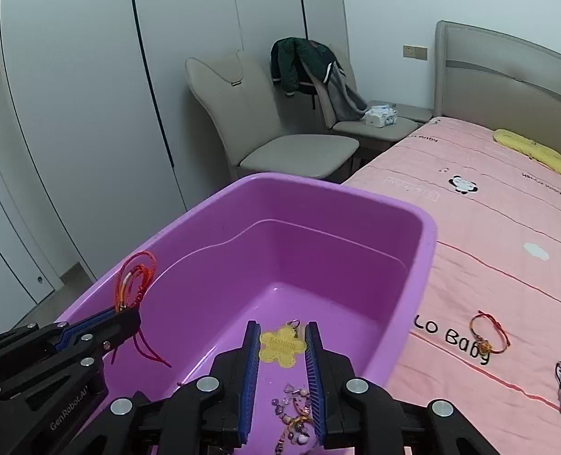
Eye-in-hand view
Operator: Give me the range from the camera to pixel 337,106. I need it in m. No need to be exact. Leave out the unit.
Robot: 1.31
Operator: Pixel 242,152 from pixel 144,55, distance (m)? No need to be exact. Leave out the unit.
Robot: 0.58
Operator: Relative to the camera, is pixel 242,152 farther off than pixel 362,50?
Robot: No
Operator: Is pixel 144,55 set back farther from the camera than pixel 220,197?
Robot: Yes
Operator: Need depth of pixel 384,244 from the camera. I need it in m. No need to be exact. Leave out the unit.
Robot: 0.30
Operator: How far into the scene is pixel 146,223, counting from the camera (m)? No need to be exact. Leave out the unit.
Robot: 1.08
